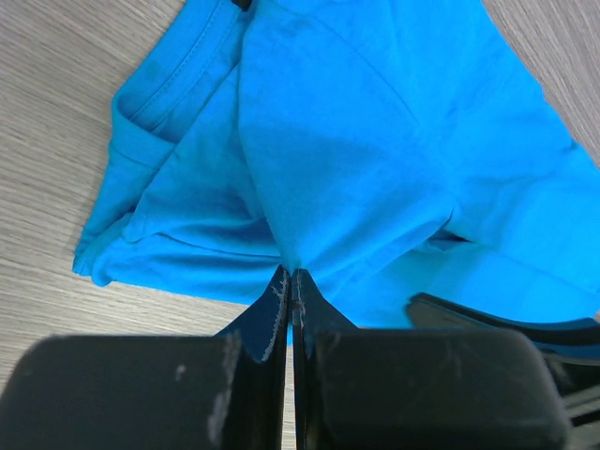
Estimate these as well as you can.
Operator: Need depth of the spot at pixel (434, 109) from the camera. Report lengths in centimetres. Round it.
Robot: 25 cm.
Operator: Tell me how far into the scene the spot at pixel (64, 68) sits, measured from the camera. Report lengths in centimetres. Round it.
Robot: It's roughly 15 cm from the lens.
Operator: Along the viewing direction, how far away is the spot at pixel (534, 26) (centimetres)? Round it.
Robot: Depth: 26 cm.
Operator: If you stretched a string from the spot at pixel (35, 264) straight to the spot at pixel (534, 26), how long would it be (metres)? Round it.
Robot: They're about 0.34 m apart.
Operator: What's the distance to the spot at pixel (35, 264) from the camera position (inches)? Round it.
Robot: It's about 7 in away.
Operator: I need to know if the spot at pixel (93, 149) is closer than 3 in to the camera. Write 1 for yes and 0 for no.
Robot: 0
